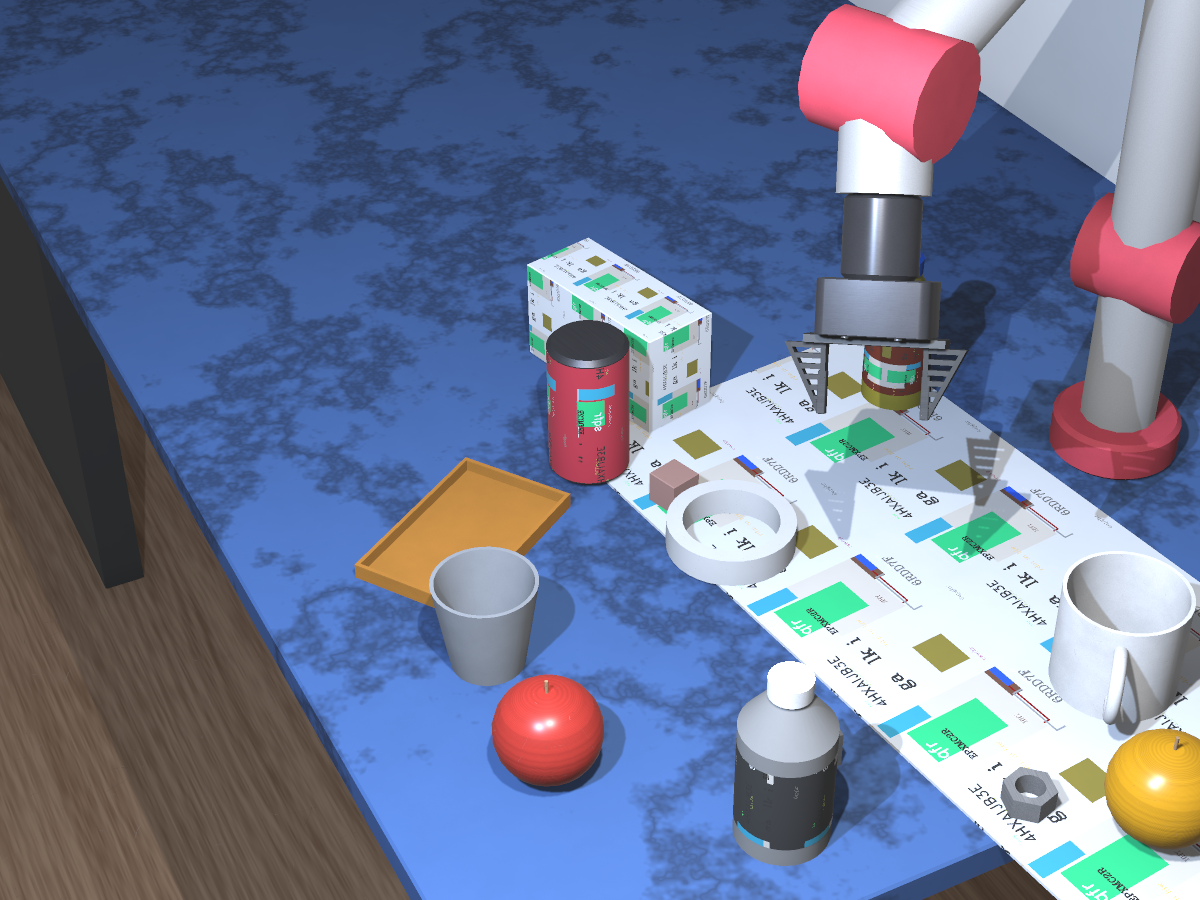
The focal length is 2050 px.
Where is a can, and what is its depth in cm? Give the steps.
Position in the image: (588, 401)
Edge pixels: (587, 320), (587, 484)
Apparent size = 484 − 320 = 164 px
Actual size ≈ 13.3 cm
Distance from the camera = focal length × actual size ÷ apparent size = 2050 × 13.3 ÷ 164 = 166.2 cm
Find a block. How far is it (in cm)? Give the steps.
Position in the image: (670, 482)
Edge pixels: (649, 498), (687, 467)
Apparent size = √((687 − 649)² + (498 − 467)²) = 49 px
Actual size ≈ 4.0 cm
Distance from the camera = focal length × actual size ÷ apparent size = 2050 × 4.0 ÷ 49 = 167.3 cm
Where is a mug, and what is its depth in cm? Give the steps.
Position in the image: (1115, 659)
Edge pixels: (1056, 624), (1184, 652)
Apparent size = √((1184 − 1056)² + (652 − 624)²) = 131 px
Actual size ≈ 8.8 cm
Distance from the camera = focal length × actual size ÷ apparent size = 2050 × 8.8 ÷ 131 = 137.7 cm
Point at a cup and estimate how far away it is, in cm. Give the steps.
Position in the image: (485, 592)
Edge pixels: (484, 547), (484, 685)
Apparent size = 685 − 547 = 138 px
Actual size ≈ 10.0 cm
Distance from the camera = focal length × actual size ÷ apparent size = 2050 × 10.0 ÷ 138 = 148.6 cm
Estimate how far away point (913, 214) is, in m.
1.290
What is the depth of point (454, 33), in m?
2.348
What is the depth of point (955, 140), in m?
1.307
